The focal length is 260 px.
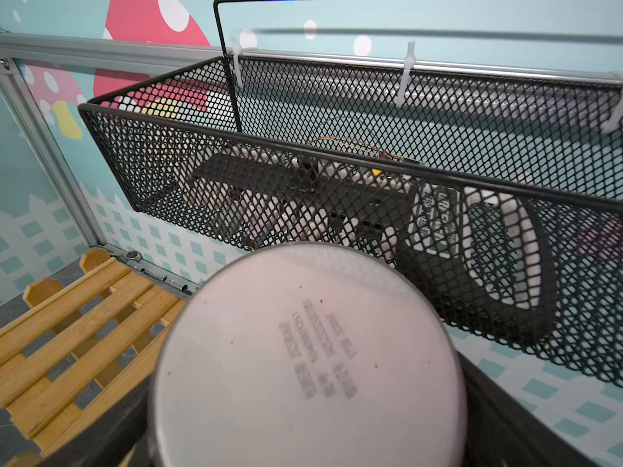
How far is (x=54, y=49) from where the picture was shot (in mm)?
384

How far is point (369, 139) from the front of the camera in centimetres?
26.5

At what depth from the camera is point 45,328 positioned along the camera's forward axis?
0.627ft

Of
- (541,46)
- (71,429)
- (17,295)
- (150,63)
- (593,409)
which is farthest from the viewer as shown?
(17,295)

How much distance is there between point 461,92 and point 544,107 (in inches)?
2.31

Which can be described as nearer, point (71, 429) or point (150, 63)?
point (71, 429)

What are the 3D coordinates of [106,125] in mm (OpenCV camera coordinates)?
(-132, -65, 168)

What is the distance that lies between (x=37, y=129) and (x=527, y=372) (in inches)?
37.45

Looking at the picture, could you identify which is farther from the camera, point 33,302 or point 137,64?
point 137,64

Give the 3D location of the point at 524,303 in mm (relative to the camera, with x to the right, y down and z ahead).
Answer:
(107, 33, 131)

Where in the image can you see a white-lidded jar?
(305, 364)

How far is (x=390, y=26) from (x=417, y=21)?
2.3 centimetres

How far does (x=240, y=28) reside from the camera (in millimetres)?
282

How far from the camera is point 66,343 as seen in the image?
0.182 meters

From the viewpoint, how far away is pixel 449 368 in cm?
6.9

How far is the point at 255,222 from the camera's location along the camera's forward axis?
0.614 ft

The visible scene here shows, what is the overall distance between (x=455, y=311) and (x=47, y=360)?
25.6 centimetres

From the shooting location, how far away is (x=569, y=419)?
375mm
